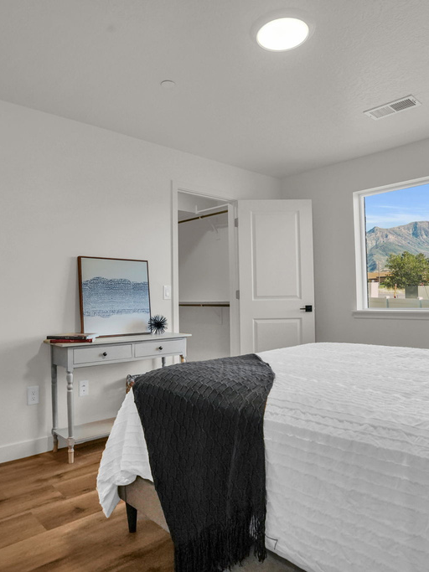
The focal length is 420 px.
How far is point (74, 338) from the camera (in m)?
2.857
